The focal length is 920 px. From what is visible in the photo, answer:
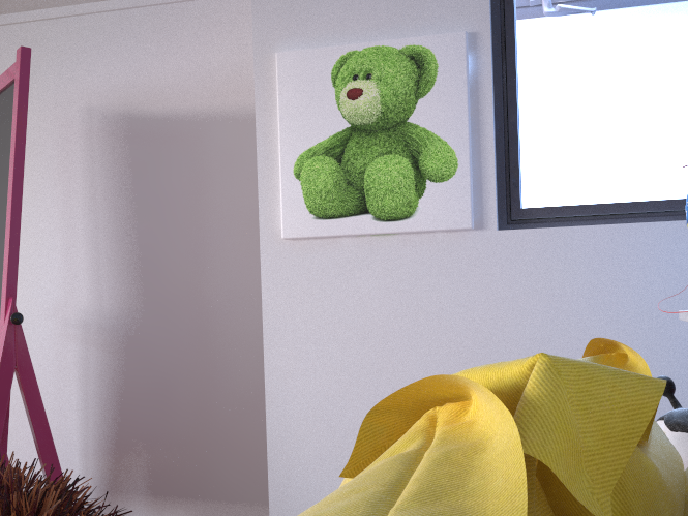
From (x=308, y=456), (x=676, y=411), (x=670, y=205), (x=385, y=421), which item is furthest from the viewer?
(x=308, y=456)

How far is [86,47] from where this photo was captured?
9.01 feet

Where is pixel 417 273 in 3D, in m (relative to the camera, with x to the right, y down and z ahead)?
(0.17, 0.04, 2.10)

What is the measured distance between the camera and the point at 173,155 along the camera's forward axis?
266 cm

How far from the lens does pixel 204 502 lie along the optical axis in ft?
8.53

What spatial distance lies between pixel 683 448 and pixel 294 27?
1.33 m

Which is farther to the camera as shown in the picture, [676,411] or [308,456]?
[308,456]

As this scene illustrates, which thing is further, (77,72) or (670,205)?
(77,72)

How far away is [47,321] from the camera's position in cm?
275

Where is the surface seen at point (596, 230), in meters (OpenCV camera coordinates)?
(0.55, -0.06, 2.01)

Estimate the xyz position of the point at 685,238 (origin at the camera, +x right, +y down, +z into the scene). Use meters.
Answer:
(0.72, -0.04, 1.97)

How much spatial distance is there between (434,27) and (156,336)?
1191 millimetres

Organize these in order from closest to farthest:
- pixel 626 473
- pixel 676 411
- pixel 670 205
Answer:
pixel 626 473 → pixel 676 411 → pixel 670 205

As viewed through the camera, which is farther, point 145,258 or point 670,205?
point 145,258

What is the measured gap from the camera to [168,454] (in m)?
2.63

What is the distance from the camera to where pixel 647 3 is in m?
2.06

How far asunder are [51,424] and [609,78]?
185cm

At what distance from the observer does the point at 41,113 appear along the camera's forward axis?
2.77 m

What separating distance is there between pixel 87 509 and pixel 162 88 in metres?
2.33

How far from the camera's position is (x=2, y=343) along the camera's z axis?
2.09 m

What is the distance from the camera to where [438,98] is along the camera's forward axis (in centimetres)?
209

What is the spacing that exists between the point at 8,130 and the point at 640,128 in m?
1.49

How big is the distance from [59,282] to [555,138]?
4.98ft
